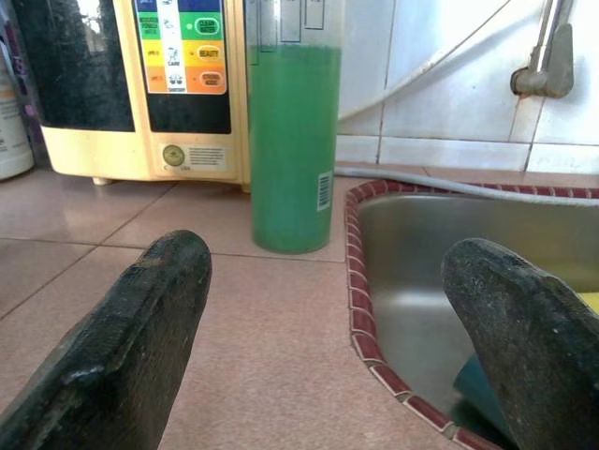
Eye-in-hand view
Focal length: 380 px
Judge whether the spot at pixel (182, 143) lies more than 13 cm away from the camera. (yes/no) Yes.
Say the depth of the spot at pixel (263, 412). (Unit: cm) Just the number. 14.7
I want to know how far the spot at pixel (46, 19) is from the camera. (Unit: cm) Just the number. 29.6
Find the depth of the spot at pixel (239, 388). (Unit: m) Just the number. 0.158
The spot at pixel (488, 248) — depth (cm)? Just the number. 8.9
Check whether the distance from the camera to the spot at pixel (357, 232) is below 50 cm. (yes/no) Yes.
